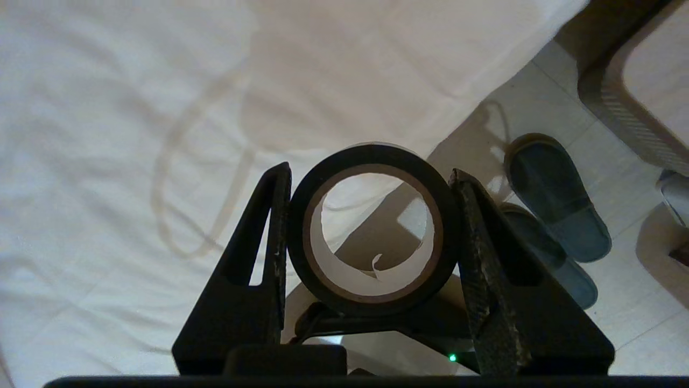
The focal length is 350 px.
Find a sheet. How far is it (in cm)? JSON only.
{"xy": [166, 95], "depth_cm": 17.8}
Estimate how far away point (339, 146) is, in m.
0.17
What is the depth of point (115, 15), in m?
0.17
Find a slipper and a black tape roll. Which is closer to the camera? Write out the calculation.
Slipper: at (541, 173), depth ≈ 58.4 cm
Black tape roll: at (369, 158), depth ≈ 8.9 cm
Depths: 8.9 < 58.4
Closer to the camera: black tape roll
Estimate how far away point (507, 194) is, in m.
0.64
